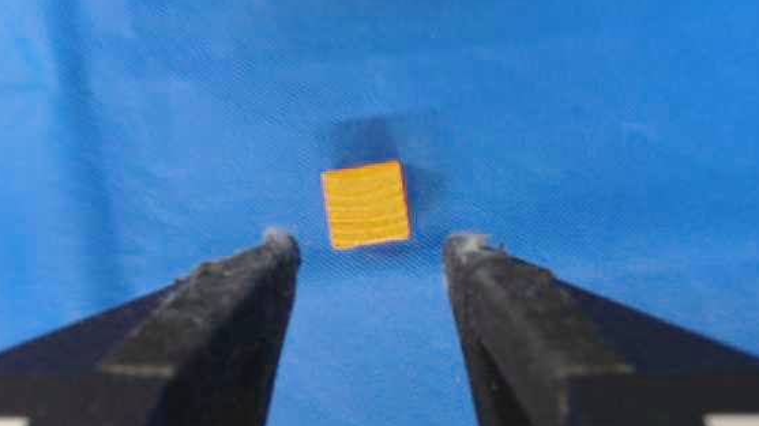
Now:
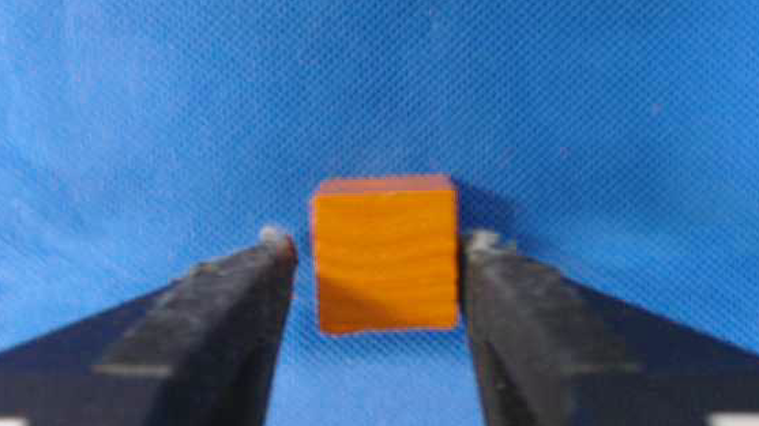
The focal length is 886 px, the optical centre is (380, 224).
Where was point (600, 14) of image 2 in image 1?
[470, 64]
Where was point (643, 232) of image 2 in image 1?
[511, 188]
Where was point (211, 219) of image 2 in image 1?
[257, 201]
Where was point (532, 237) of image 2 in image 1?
[445, 196]
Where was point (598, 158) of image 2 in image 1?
[479, 147]
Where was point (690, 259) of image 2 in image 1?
[541, 202]
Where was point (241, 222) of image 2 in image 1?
[275, 201]
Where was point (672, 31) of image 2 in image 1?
[513, 71]
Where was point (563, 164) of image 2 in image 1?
[459, 152]
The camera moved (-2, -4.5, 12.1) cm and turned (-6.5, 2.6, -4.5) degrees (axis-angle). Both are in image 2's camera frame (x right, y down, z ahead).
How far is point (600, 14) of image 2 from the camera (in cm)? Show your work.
Same point in image 1: (470, 64)
Lens distortion: small
With the camera's turn undone = (470, 64) rotated by (6.5, -2.6, 4.5) degrees = (448, -35)
Parallax in x = 448 − 600 = -152 px
Pixels from centre = 448 − 380 = 68 px
Depth = (focal length × move right − pixels from centre × move ahead) ÷ parallax = (886 × (-2) − 68 × 12.1) ÷ (-152) = (-1772 − 822.8) ÷ (-152) = -2594.8 ÷ (-152) = 17.1 cm
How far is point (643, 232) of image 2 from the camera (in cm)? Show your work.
Same point in image 1: (511, 188)
Lens distortion: small
With the camera's turn undone = (511, 188) rotated by (6.5, -2.6, 4.5) degrees = (478, 96)
Parallax in x = 478 − 643 = -165 px
Pixels from centre = 478 − 380 = 98 px
Depth = (focal length × move right − pixels from centre × move ahead) ÷ parallax = (886 × (-2) − 98 × 12.1) ÷ (-165) = (-1772 − 1185.8) ÷ (-165) = -2957.8 ÷ (-165) = 17.9 cm
